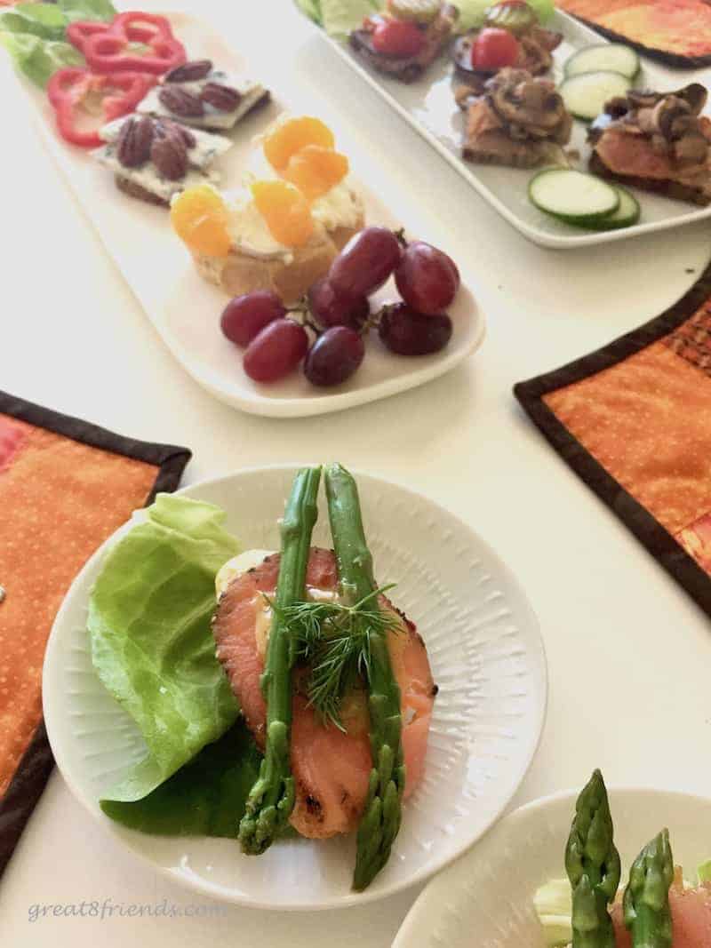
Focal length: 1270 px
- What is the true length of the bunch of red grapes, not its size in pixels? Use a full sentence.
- Based on the photo, the length of the bunch of red grapes is estimated at 95 millimetres.
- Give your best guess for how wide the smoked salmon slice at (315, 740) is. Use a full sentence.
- A gripper closing on the smoked salmon slice at (315, 740) needs an opening of about 79 millimetres.
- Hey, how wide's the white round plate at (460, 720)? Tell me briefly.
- The white round plate at (460, 720) measures 158 millimetres across.
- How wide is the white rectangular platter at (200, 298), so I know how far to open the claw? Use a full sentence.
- The span of the white rectangular platter at (200, 298) from edge to edge is 126 millimetres.
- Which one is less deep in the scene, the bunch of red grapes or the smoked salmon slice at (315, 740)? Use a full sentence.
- Between the bunch of red grapes and the smoked salmon slice at (315, 740), the one closer to the camera is the smoked salmon slice.
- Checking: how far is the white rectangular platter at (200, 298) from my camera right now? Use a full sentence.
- Relative to the camera, the white rectangular platter at (200, 298) sits at a depth of 575 millimetres.
